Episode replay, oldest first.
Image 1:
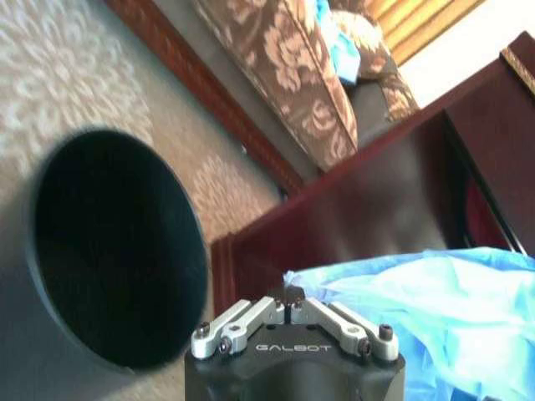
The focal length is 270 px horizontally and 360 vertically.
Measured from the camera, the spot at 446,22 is 106 inches away.
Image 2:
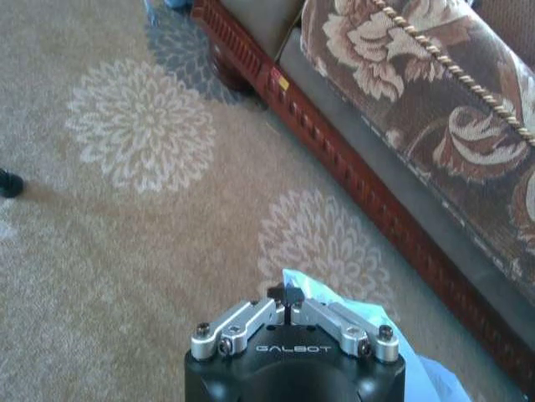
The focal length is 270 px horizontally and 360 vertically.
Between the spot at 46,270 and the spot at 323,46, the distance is 23 inches.
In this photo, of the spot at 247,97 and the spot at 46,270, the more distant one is the spot at 247,97.
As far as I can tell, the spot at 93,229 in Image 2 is 20 inches from the camera.
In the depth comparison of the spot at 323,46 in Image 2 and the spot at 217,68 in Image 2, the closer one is the spot at 323,46 in Image 2.
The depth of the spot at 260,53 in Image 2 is 29 inches.
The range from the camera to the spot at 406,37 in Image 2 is 20 inches.
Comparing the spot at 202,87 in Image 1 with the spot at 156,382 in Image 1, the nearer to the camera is the spot at 156,382 in Image 1.
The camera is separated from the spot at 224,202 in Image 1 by 37 inches.
